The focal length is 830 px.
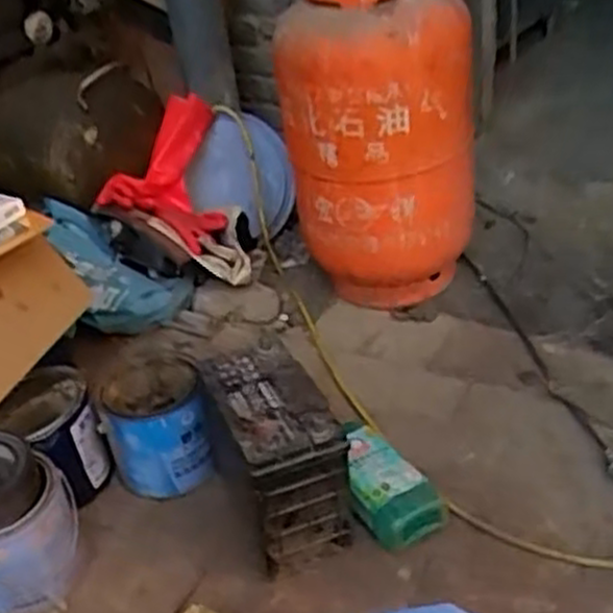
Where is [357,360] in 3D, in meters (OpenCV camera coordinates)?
(0.088, 0.094, 1.441)

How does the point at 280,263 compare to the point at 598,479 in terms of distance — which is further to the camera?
the point at 280,263

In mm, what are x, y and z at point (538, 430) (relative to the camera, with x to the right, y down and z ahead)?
(350, 187, 1246)

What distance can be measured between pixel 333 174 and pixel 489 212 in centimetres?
48.8

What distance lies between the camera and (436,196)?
4.538 ft

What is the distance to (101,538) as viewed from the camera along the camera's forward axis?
3.784 ft

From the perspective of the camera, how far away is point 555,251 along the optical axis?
1.672 meters

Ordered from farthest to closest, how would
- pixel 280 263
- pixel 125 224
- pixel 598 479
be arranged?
pixel 280 263 > pixel 125 224 > pixel 598 479

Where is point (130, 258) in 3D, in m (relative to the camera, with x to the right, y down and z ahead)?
(-0.338, -0.092, 1.601)

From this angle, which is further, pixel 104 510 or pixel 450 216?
pixel 450 216

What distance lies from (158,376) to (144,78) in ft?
2.640

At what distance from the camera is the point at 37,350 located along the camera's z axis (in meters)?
1.202

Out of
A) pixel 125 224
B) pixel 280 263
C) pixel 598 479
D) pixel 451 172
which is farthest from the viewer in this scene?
pixel 280 263

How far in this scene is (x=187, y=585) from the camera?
107.5 cm

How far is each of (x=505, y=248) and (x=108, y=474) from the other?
88.4 centimetres

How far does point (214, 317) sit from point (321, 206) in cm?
31.5

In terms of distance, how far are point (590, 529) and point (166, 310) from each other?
86.2cm

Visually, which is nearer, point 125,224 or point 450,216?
point 450,216

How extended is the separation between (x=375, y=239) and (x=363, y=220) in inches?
1.84

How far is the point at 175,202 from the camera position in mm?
1732

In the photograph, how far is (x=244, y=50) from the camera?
81.50 inches

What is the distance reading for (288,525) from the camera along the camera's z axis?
101.2 centimetres

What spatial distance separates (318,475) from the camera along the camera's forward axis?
999mm
